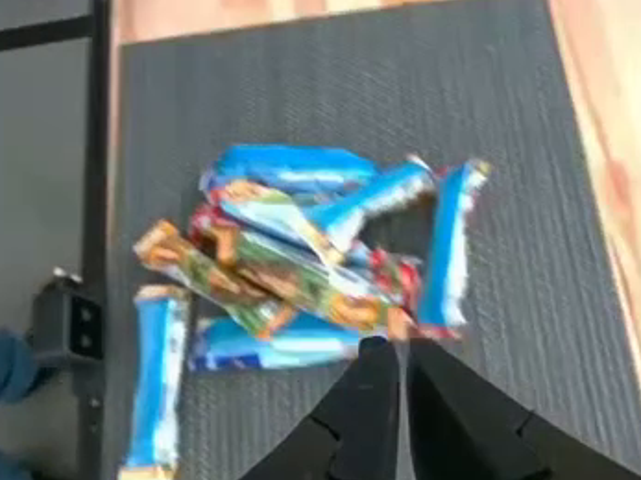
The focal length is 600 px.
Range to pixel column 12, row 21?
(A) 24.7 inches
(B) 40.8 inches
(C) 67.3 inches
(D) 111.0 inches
C
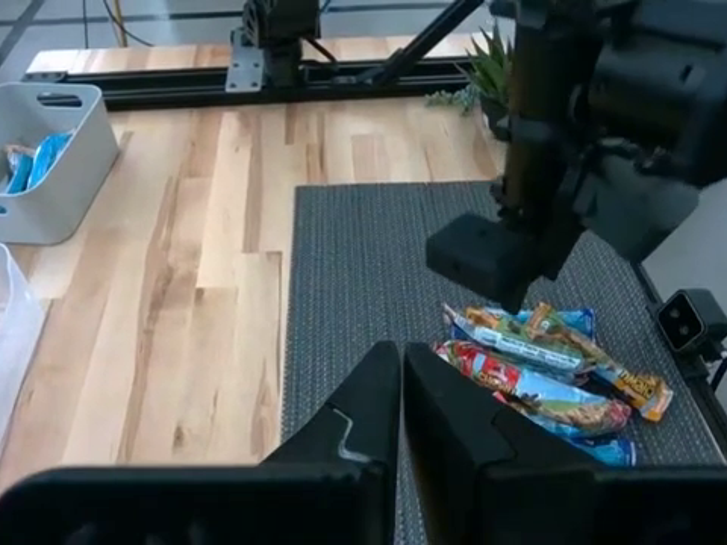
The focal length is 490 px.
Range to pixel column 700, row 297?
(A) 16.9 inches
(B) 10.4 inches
A
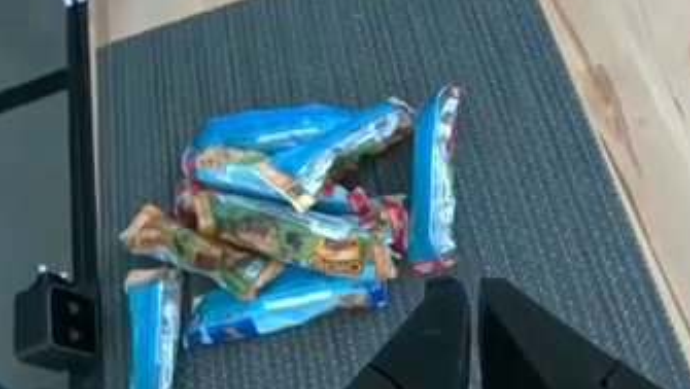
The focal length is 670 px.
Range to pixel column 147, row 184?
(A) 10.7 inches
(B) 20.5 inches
B
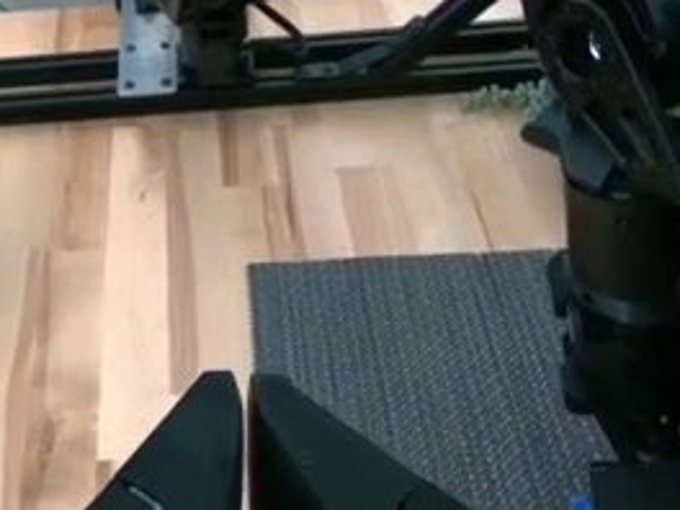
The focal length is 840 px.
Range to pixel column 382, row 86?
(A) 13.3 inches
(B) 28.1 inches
B
